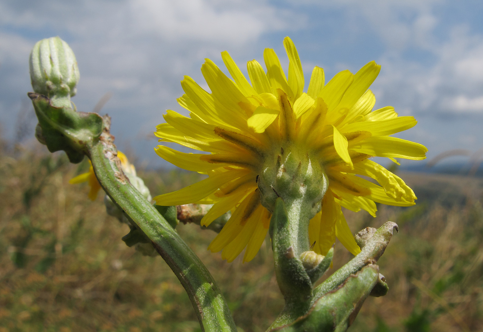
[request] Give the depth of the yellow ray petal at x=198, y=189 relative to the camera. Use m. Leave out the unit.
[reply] 0.050
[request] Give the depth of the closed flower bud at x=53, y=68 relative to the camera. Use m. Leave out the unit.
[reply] 0.058
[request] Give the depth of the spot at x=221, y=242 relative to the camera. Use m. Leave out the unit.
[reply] 0.054
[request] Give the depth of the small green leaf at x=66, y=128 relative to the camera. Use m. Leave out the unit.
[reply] 0.053
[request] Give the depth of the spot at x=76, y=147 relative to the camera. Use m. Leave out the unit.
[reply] 0.053
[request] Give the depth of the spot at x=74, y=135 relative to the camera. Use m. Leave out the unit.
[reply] 0.052
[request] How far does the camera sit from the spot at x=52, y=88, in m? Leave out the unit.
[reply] 0.056
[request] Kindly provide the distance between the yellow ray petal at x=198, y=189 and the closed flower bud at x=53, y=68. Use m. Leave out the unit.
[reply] 0.027
